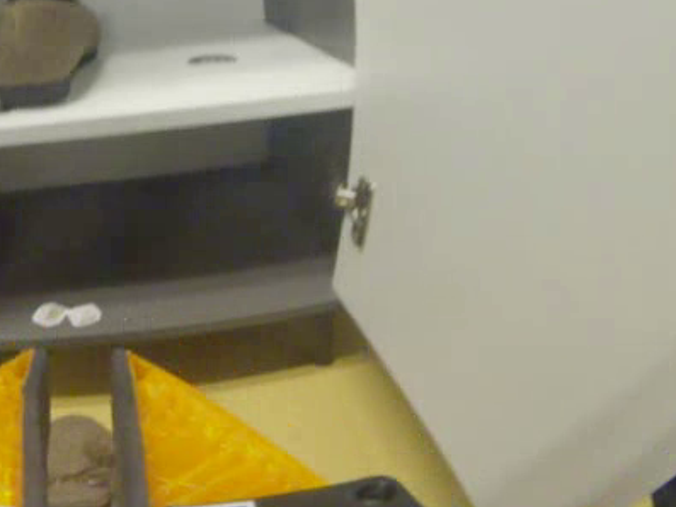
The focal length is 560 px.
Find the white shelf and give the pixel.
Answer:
(171, 102)

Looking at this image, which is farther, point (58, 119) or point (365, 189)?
point (365, 189)

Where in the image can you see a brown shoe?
(79, 467)

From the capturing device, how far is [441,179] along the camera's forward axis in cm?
34.0

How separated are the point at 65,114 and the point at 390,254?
0.260m

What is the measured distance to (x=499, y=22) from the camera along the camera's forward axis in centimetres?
25.6

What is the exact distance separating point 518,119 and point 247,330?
432mm

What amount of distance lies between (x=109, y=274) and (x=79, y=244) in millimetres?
68

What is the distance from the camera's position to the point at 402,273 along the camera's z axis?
0.401 meters

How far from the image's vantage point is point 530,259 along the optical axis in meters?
0.285

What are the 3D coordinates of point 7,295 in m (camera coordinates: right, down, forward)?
(-0.288, 0.054, 0.440)

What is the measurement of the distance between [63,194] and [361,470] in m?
0.484

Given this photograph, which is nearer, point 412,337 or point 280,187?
point 412,337

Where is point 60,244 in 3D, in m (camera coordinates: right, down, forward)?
(-0.279, -0.005, 0.518)

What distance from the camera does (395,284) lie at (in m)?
0.411

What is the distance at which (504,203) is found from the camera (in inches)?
11.61

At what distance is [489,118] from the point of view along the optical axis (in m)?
0.288

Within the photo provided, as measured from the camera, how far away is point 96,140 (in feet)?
2.019

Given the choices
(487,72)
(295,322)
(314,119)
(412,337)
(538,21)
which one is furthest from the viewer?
(295,322)
